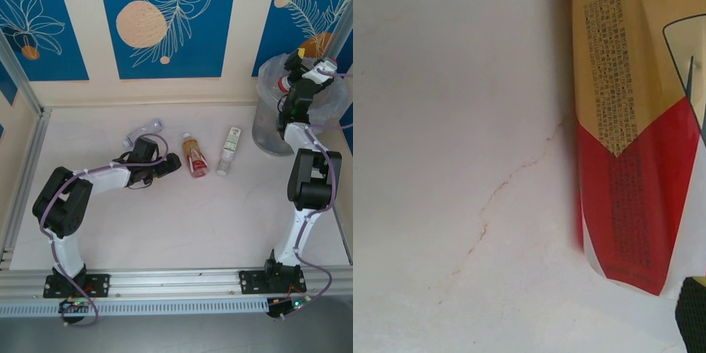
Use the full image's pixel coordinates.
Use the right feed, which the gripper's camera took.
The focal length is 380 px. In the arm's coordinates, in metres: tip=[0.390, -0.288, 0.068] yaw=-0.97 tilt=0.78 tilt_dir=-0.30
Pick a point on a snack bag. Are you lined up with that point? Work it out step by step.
Snack bag: pixel (655, 116)
Where the gripper would land if lowered vertically: (401, 257)
Error right in the image ~ 0.075 m
Error up in the image ~ 0.049 m
Image right, in the arm's axes = (cos(yaw), sin(yaw)) = (cos(-0.97), sin(-0.97)) = (0.565, -0.825)
Image up, in the arm's axes = (-sin(yaw), cos(yaw)) = (0.825, 0.565)
Move = error right * image right + error up * image up = 0.075 * (0.565, -0.825) + 0.049 * (0.825, 0.565) = (0.083, -0.034) m
Target = tip + move = (0.390, -0.288) + (0.083, -0.034) = (0.473, -0.322) m
Distance to move = sqrt(0.083**2 + (-0.034)**2) = 0.090 m
Lined up (within 0.02 m)? 0.090 >= 0.02, so no
